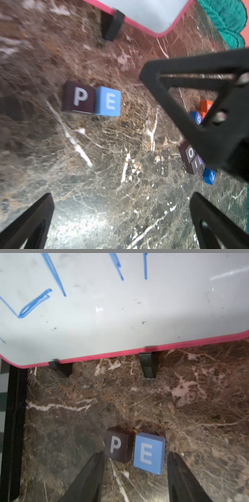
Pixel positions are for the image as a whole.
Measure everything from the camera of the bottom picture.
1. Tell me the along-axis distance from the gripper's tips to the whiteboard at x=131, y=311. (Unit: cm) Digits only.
7.2
